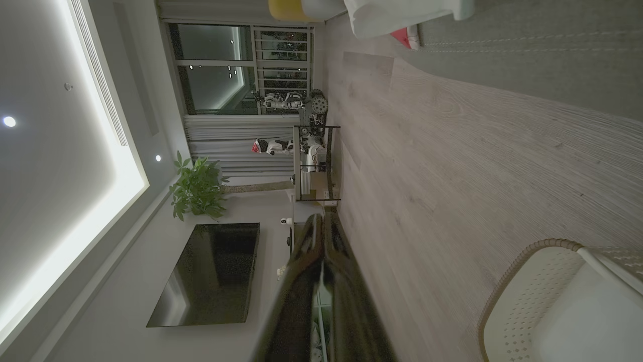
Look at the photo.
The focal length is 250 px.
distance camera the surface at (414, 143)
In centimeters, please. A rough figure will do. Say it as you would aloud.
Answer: One hundred one centimetres
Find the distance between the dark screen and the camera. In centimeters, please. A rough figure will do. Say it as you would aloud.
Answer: Two hundred forty-one centimetres
